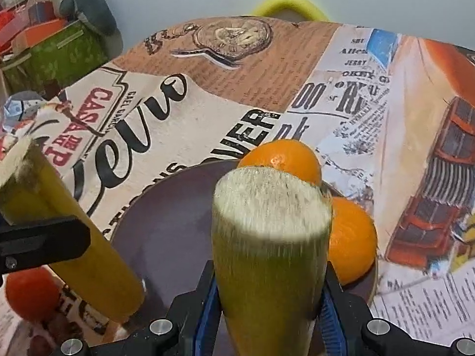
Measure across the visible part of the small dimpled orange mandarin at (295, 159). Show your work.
True size ≈ 5.2 cm
Edge pixels: (252, 149), (320, 166)
Apparent size = √((320 - 252)² + (166 - 149)²) = 70 px
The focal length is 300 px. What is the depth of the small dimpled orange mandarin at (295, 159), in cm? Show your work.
Distance = focal length · true size / apparent size = 300 · 5.2 / 70 = 22.3 cm
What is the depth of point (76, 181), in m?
0.274
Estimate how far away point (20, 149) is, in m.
0.089
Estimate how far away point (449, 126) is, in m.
0.280
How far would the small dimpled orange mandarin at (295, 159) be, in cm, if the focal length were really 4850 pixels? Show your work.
Distance = focal length · true size / apparent size = 4850 · 5.2 / 70 = 360.3 cm
